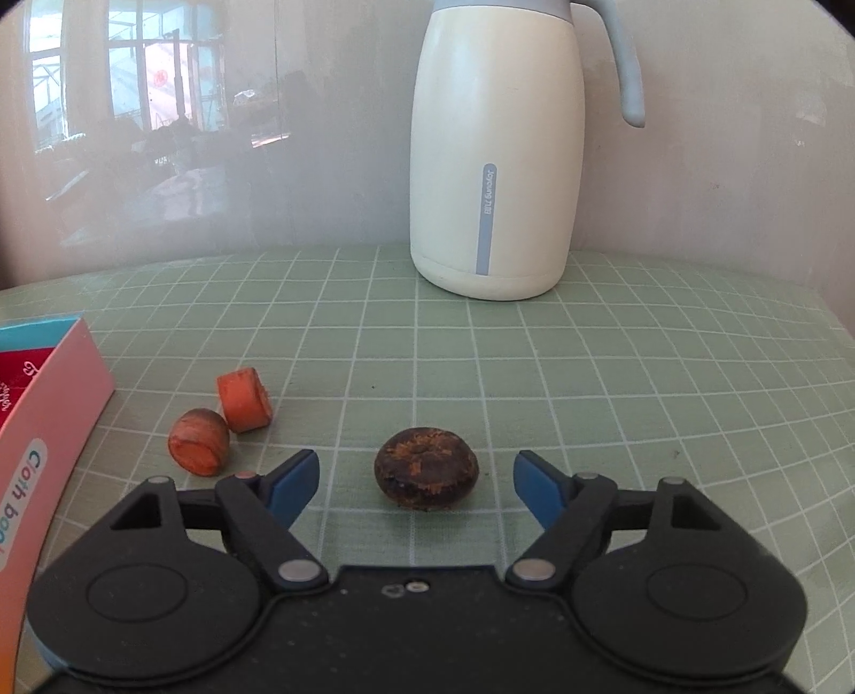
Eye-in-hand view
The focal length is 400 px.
Toward the dark brown round fruit located at (426,474), the grey handle must move in the image in this vertical direction: down.
With the grey handle as the reference, the dark brown round fruit located at (426,474) lies to the left in the picture.
